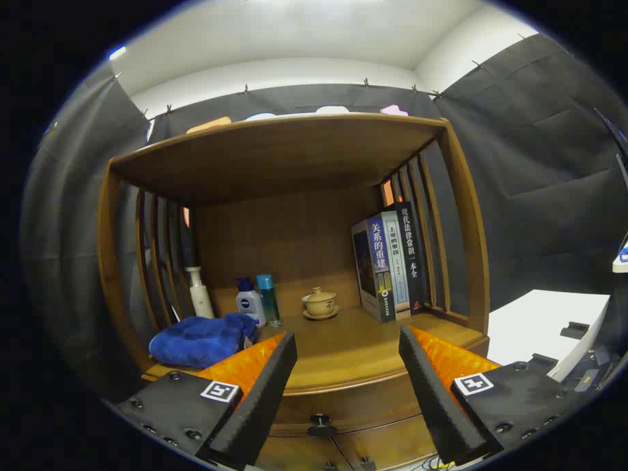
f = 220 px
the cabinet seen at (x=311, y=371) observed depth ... 26.3 cm
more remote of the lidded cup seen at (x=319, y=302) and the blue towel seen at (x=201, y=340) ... the lidded cup
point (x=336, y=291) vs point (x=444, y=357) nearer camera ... point (x=444, y=357)
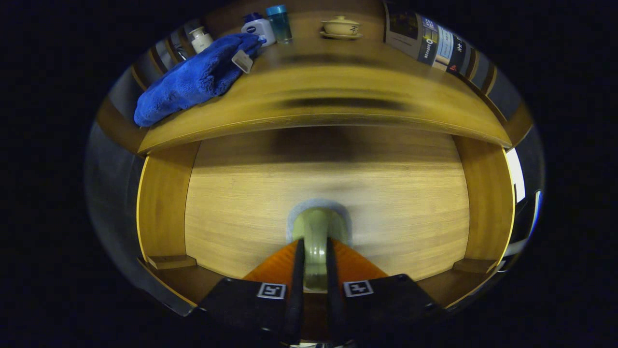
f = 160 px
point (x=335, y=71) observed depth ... 11.5 cm
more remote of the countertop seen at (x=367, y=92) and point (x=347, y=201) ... point (x=347, y=201)
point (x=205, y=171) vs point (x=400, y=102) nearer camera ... point (x=400, y=102)
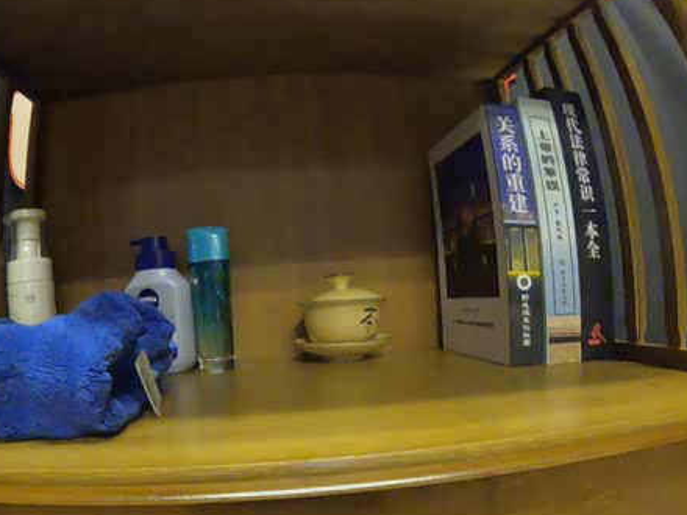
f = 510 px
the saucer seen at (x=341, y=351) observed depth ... 44.8 cm
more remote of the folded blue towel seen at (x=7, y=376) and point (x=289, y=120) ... point (x=289, y=120)
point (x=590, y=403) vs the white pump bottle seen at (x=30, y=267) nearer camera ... point (x=590, y=403)
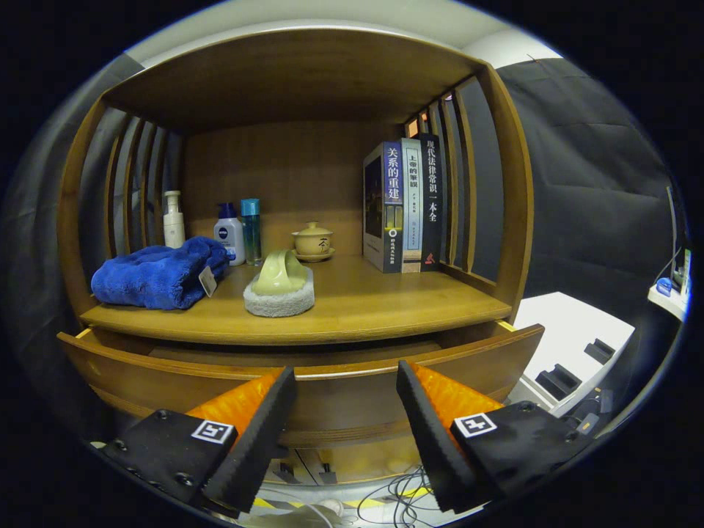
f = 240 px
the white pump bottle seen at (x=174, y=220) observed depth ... 38.1 cm
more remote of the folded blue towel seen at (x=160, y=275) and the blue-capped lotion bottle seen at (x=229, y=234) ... the blue-capped lotion bottle
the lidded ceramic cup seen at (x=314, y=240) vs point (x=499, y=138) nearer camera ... point (x=499, y=138)
